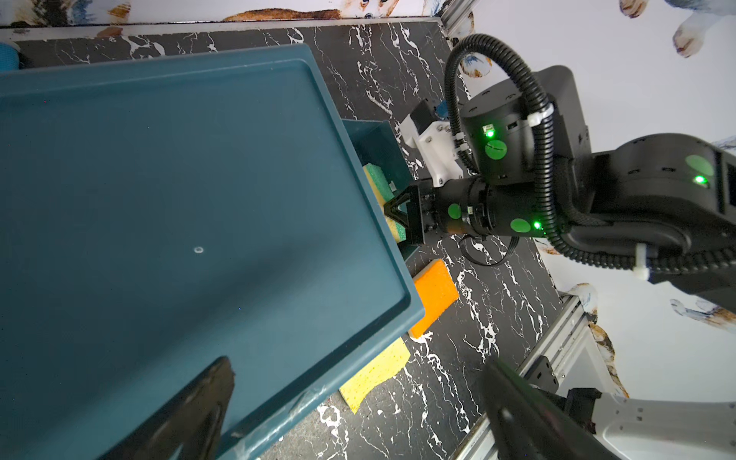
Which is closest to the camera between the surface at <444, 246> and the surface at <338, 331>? surface at <338, 331>
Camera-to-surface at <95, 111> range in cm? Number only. 11.5
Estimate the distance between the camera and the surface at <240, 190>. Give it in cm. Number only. 13.5
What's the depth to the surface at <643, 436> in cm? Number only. 31.0
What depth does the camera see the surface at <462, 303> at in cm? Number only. 47.8
